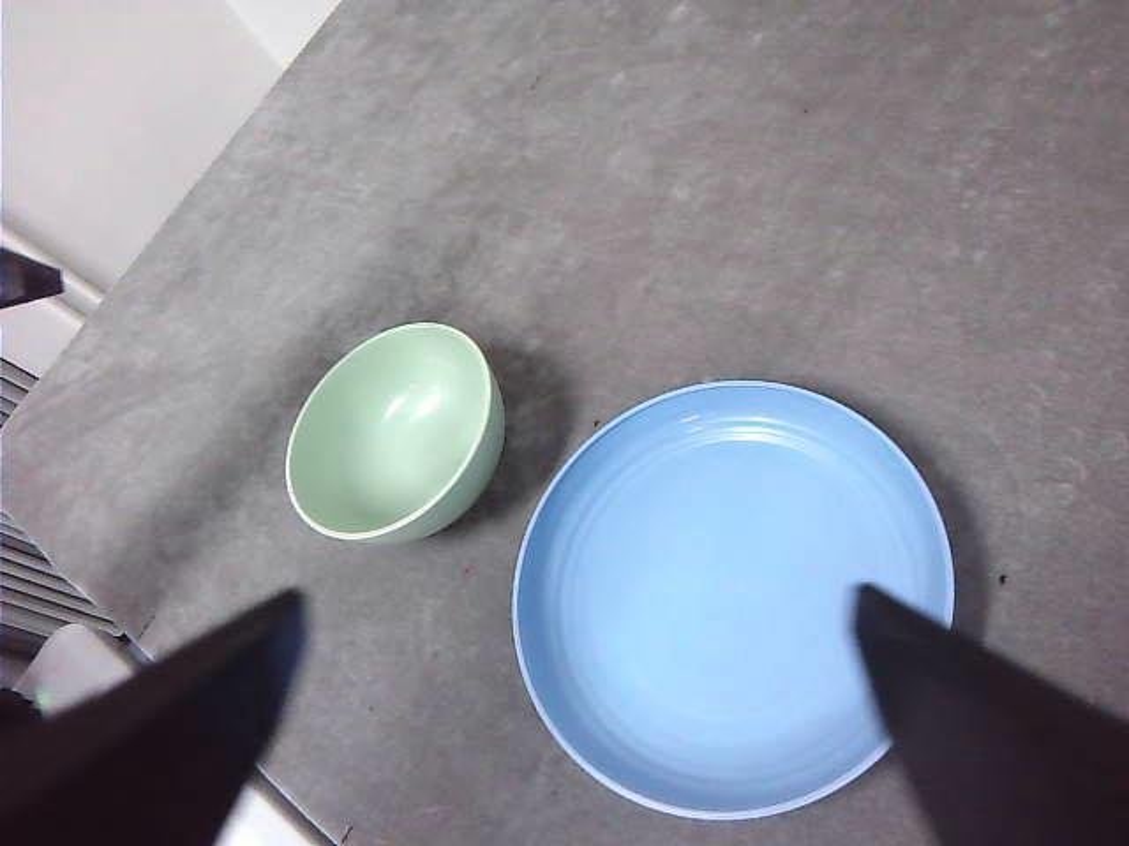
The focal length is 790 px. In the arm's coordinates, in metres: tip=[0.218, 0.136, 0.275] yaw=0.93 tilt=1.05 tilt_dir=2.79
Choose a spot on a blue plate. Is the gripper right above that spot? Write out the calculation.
Blue plate: pixel (699, 547)
Where the gripper would land: (864, 833)
Offset right in the picture ≈ -0.050 m
Offset up in the picture ≈ 0.126 m
Picture right, in the arm's axes = (cos(yaw), sin(yaw)) = (cos(0.93), sin(0.93)) = (0.598, 0.802)
Picture up, in the arm's axes = (-sin(yaw), cos(yaw)) = (-0.802, 0.598)
Move = offset right * picture right + offset up * picture up = -0.050 * (0.598, 0.802) + 0.126 * (-0.802, 0.598) = (-0.131, 0.035) m
New position = tip + move = (0.218, 0.136) + (-0.131, 0.035) = (0.087, 0.171) m
Length of the move = sqrt((-0.131)^2 + 0.035^2) = 0.136 m
Lined up (within 0.02 m)? 0.136 >= 0.02, so no
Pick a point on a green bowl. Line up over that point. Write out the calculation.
Green bowl: pixel (394, 450)
Where the gripper would land: (864, 833)
Offset right in the picture ≈ -0.240 m
Offset up in the picture ≈ 0.226 m
Picture right, in the arm's axes = (cos(yaw), sin(yaw)) = (cos(0.93), sin(0.93)) = (0.598, 0.802)
Picture up, in the arm's axes = (-sin(yaw), cos(yaw)) = (-0.802, 0.598)
Move = offset right * picture right + offset up * picture up = -0.240 * (0.598, 0.802) + 0.226 * (-0.802, 0.598) = (-0.325, -0.057) m
New position = tip + move = (0.218, 0.136) + (-0.325, -0.057) = (-0.107, 0.079) m
Length of the move = sqrt((-0.325)^2 + (-0.057)^2) = 0.330 m
Lined up before the move (within 0.02 m)? 0.330 >= 0.02, so no
